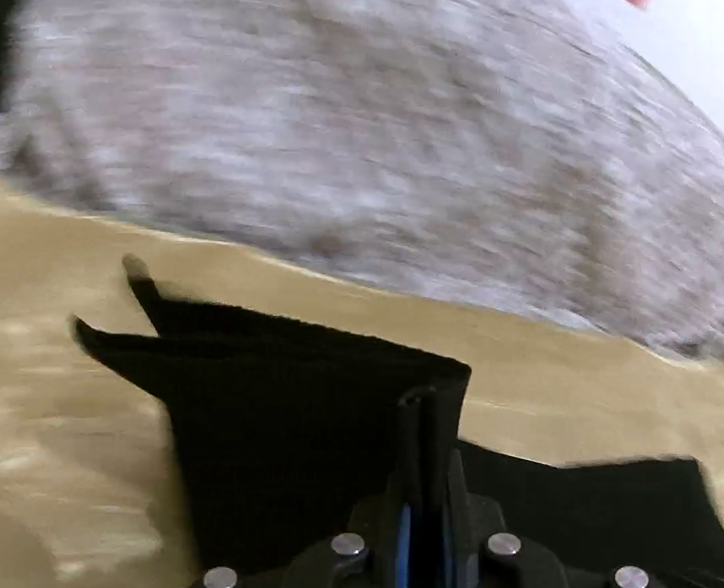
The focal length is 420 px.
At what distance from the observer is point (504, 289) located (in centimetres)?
60.2

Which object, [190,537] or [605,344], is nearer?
[190,537]

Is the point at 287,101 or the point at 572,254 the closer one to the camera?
the point at 287,101

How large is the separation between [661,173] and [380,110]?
471 millimetres

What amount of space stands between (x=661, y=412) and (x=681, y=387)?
0.13 meters

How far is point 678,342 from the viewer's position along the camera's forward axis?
0.71 meters

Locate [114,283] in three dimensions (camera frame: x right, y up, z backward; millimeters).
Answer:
(-230, 17, -336)

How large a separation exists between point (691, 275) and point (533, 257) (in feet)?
1.43

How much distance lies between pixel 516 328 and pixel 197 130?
461 mm

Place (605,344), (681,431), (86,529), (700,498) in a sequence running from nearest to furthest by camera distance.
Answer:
1. (86,529)
2. (700,498)
3. (681,431)
4. (605,344)

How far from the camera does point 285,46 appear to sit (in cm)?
43.4

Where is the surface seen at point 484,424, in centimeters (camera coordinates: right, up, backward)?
(10.4, -11.1, -33.1)

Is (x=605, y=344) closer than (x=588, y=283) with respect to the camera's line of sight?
Yes

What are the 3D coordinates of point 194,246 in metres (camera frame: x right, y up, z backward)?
(-0.181, 0.055, -0.422)

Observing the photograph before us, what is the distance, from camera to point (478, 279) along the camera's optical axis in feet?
1.94

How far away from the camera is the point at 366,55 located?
43.8cm

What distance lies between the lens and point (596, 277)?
0.59 m

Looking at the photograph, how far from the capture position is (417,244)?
21.30 inches

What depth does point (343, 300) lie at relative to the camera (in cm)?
43.4

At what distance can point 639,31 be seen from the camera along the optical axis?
1.405ft

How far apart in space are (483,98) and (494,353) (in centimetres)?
30.0

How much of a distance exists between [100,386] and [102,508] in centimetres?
9.4

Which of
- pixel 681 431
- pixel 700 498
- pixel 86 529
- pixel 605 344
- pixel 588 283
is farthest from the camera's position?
pixel 588 283
